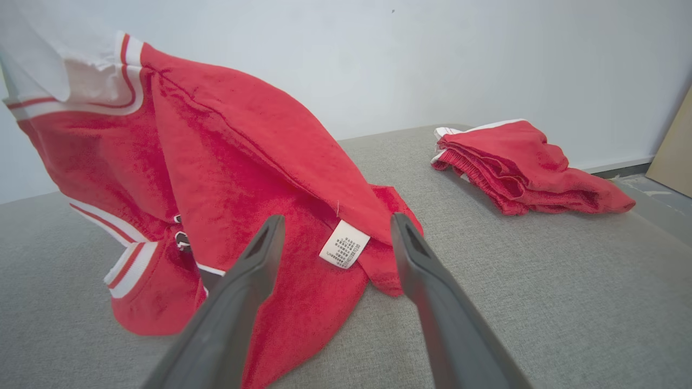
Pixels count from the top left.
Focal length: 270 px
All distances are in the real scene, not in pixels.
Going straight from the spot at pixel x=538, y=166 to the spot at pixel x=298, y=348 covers 29.3 centimeters.
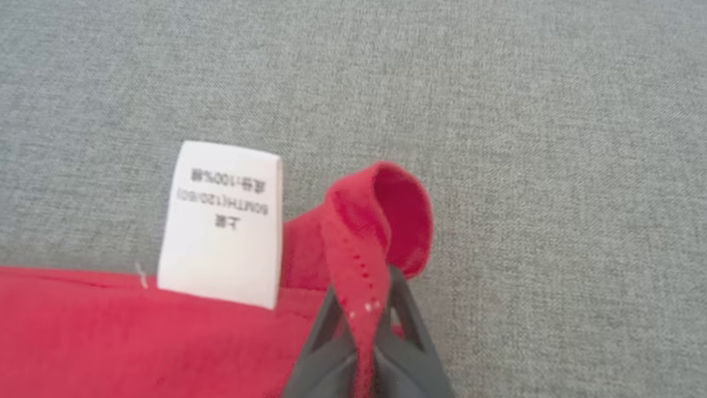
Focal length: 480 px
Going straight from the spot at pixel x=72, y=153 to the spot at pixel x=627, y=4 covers 19.8 centimeters.
